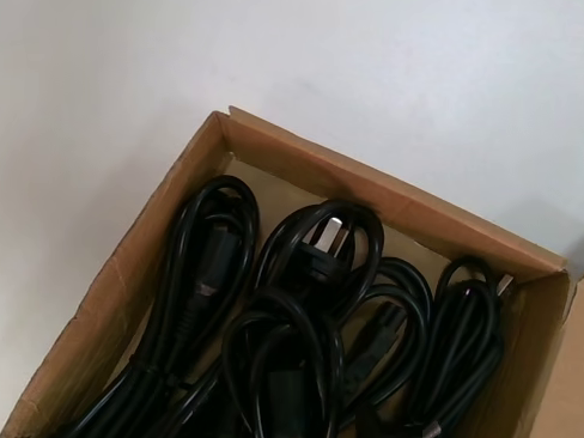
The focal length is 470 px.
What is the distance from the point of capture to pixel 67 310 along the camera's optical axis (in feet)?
0.823

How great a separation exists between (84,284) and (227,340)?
99 millimetres

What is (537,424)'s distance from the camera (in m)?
0.200

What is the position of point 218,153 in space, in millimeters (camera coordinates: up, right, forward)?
(36, -40, 258)

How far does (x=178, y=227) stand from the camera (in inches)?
9.15

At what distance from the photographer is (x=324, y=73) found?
0.958 feet

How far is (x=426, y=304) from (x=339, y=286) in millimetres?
52

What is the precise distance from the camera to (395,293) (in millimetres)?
243

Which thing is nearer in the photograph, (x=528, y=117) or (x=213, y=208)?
(x=213, y=208)

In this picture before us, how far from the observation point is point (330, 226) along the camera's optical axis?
22.9 cm

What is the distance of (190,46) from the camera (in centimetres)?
29.0

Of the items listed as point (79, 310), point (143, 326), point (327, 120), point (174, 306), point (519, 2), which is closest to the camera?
point (79, 310)

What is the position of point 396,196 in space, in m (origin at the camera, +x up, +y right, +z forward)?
(0.010, 0.050, 0.227)

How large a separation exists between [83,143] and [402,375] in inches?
8.63

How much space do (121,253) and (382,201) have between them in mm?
129

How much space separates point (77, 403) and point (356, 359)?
140 mm

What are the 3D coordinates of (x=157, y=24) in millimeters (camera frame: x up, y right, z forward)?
(120, -83, 291)

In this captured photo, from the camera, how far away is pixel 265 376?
0.200m

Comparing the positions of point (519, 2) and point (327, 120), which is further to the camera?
point (519, 2)

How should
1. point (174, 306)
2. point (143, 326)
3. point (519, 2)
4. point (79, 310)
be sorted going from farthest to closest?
point (519, 2)
point (143, 326)
point (174, 306)
point (79, 310)

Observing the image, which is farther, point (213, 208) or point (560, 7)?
point (560, 7)

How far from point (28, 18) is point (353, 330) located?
10.61 inches

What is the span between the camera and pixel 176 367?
0.726ft
